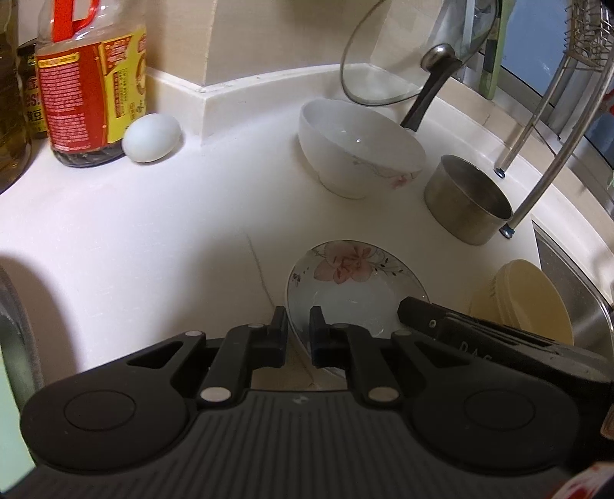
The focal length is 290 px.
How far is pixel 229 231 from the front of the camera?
21.0 centimetres

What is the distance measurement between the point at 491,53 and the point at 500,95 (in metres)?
0.131

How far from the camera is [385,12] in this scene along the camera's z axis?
1.424 ft

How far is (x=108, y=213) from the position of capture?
191 millimetres

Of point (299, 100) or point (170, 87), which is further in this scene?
point (299, 100)

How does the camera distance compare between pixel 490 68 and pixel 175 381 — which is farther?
pixel 490 68

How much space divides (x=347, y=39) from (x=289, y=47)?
172 millimetres

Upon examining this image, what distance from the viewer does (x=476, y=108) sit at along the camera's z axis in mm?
478

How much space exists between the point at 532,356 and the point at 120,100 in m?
0.309

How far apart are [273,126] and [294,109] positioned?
7.1 cm

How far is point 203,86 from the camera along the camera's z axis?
0.238 metres

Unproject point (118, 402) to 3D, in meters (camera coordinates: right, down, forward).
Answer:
(-0.042, 0.037, 0.050)

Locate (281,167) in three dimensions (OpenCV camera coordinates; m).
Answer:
(-0.018, -0.076, 0.279)

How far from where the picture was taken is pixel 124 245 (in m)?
0.178

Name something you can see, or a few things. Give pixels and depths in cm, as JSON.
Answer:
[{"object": "pale egg", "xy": [151, 138], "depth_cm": 21.7}, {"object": "white counter", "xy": [134, 238], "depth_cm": 18.4}, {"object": "small flowered plate", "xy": [357, 283], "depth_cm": 20.1}]

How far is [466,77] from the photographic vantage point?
1.652 feet

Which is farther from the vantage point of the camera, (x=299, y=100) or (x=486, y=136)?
(x=486, y=136)

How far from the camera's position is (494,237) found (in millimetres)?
316
